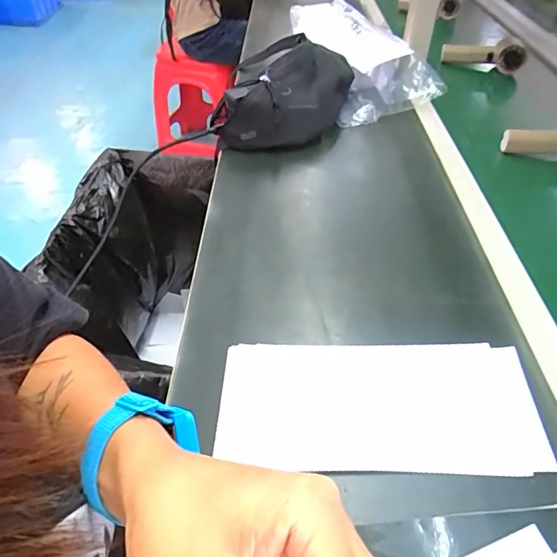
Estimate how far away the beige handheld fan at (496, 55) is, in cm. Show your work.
Opposite edges: (440, 56), (527, 56)
Physical size ≈ 17.9 cm
Apparent size = 527 − 440 = 87 px
Focal length ≈ 430 px
Distance from the camera = focal length × physical size ÷ apparent size = 430 × 17.9 ÷ 87 = 88.5 cm
